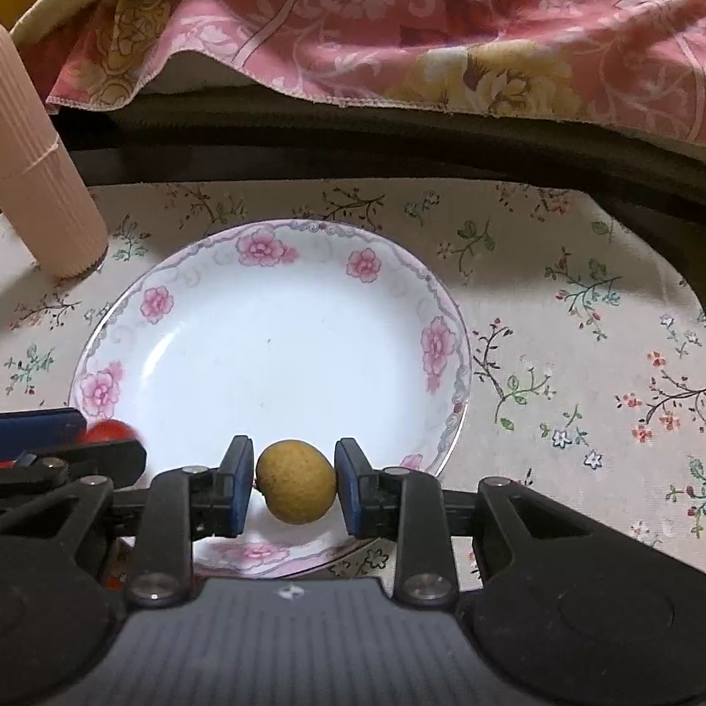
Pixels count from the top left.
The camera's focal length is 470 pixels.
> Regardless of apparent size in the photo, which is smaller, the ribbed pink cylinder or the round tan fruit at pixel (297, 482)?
the round tan fruit
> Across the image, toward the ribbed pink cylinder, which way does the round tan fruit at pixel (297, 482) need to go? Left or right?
left
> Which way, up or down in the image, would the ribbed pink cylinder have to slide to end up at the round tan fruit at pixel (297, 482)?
down
